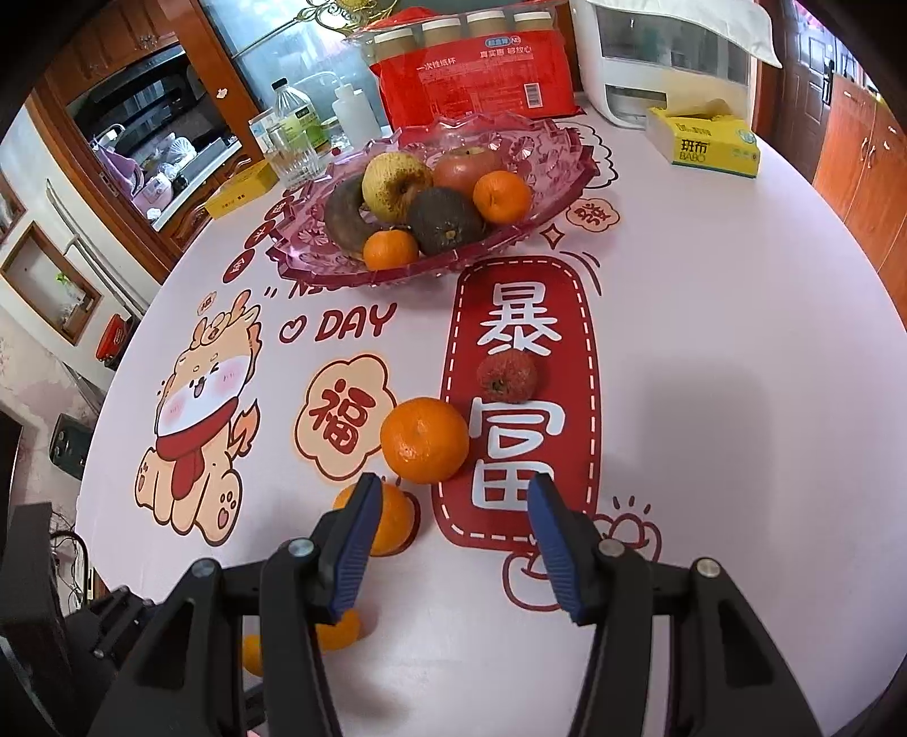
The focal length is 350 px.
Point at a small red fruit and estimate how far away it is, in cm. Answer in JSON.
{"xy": [508, 377], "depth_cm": 18.0}
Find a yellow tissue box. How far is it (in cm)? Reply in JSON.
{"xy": [259, 177], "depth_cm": 48.9}
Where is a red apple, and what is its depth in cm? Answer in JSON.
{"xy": [458, 170], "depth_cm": 24.5}
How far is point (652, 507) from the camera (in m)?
0.152
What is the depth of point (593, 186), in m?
0.285
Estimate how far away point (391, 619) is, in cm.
15.6
